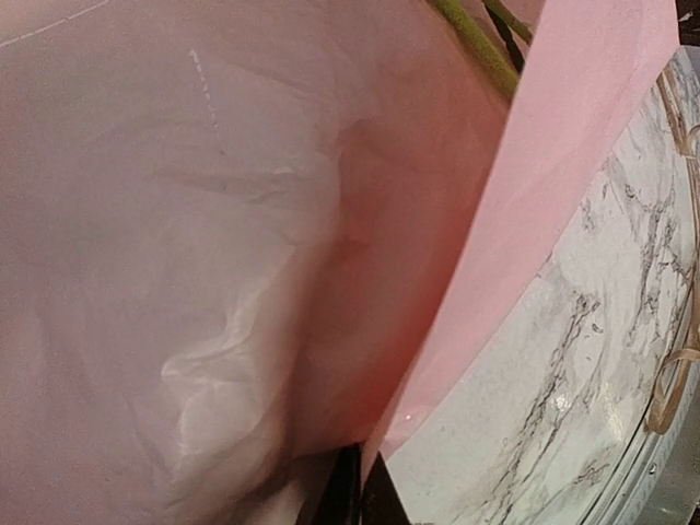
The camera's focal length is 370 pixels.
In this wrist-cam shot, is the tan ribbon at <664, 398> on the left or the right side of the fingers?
right

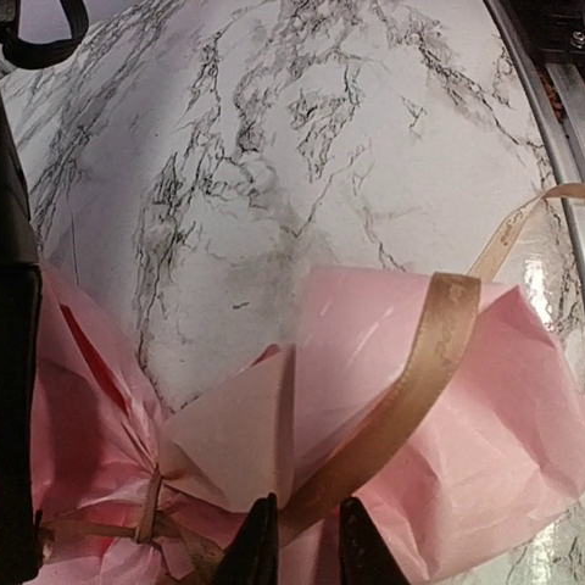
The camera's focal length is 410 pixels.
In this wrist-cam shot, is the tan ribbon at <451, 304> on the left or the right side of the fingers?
right

